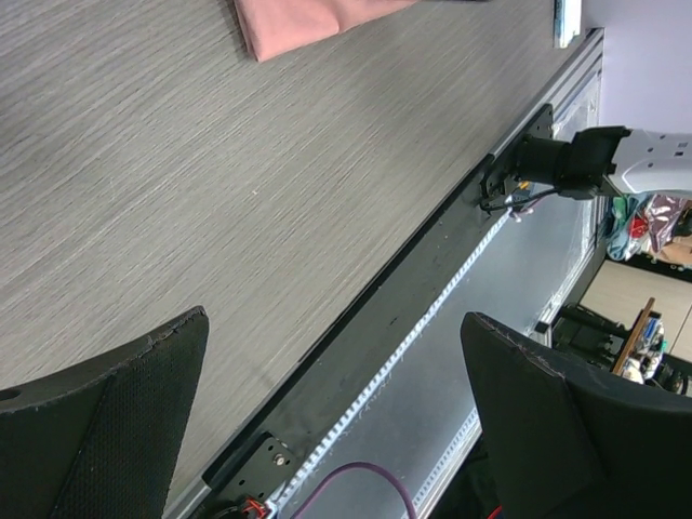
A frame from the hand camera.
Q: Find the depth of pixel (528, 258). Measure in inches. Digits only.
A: 31.0
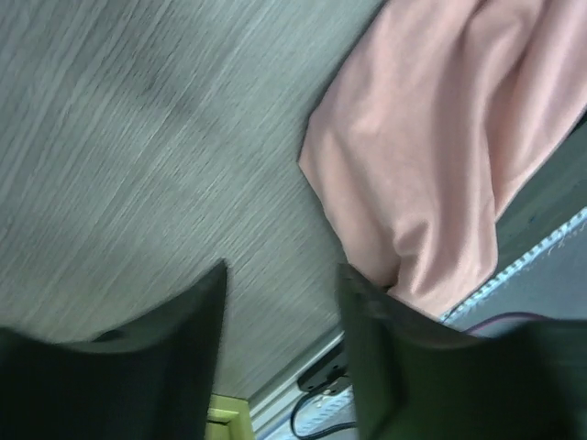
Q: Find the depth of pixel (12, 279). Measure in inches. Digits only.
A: 8.4
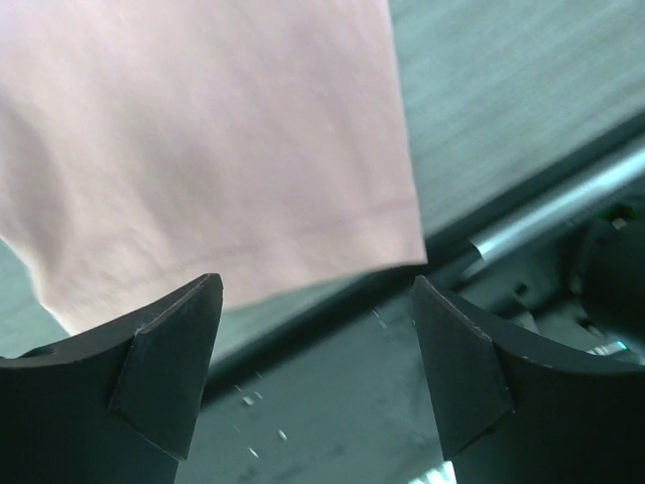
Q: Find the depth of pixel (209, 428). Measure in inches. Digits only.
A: 7.9
